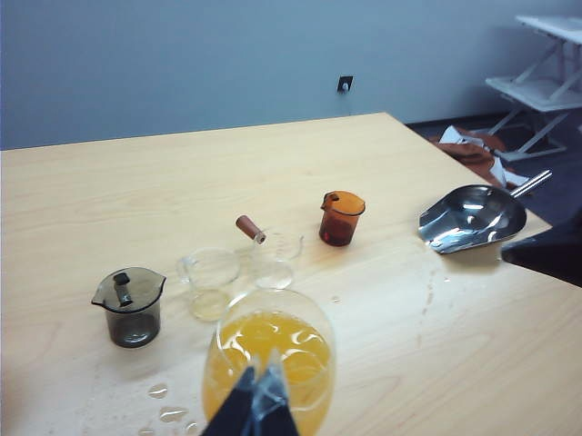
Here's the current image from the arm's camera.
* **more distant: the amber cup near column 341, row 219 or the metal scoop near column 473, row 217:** the metal scoop
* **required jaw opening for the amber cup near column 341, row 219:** 4.9 centimetres
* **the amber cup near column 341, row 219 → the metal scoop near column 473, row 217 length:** 26.1 centimetres
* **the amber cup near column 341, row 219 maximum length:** 8.1 centimetres
